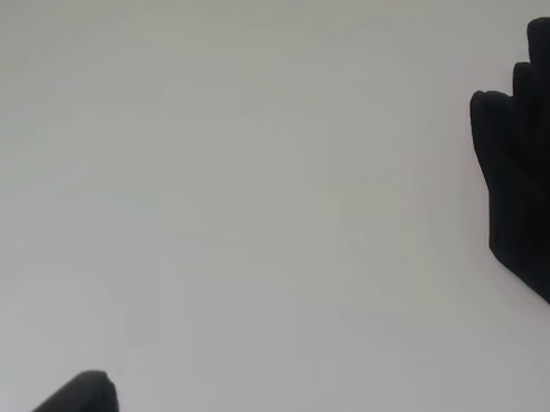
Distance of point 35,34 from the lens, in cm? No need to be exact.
59 centimetres
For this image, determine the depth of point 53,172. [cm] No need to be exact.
49 centimetres
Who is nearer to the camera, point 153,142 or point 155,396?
point 155,396
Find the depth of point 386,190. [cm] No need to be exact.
48 centimetres
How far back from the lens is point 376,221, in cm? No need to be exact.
46 centimetres
